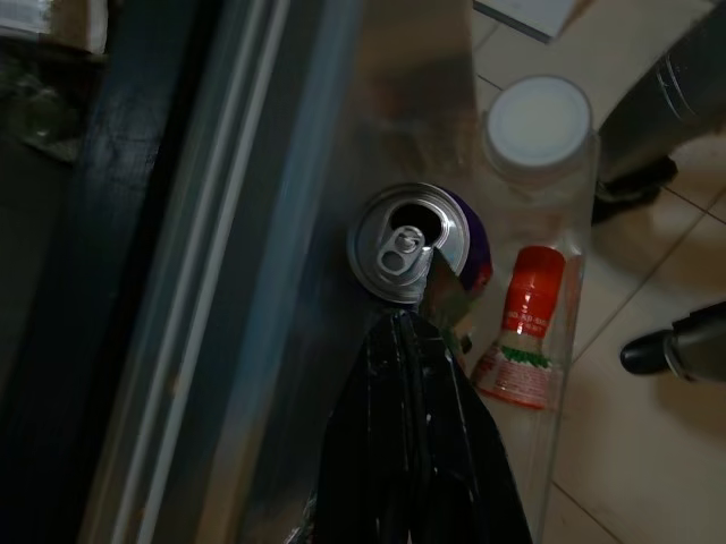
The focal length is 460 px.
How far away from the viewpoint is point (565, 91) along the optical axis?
171mm

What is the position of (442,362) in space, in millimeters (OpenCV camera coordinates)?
(15, 17, 86)

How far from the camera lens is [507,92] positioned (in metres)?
0.178

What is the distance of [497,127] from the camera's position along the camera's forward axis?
175mm

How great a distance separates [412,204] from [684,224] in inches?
33.66

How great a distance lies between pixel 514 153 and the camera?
17.2cm

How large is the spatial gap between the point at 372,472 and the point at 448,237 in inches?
4.60

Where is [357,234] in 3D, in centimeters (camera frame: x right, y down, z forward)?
(-0.3, -1.4, 17.2)

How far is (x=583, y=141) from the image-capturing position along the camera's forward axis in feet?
0.554

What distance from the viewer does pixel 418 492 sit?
0.220 ft

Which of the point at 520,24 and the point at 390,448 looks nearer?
the point at 390,448

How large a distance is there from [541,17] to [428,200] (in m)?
1.000

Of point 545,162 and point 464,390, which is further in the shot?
point 545,162

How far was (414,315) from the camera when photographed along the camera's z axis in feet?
0.330

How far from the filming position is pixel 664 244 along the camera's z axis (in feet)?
2.667

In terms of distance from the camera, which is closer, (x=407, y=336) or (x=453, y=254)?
(x=407, y=336)

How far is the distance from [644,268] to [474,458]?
88.4 centimetres
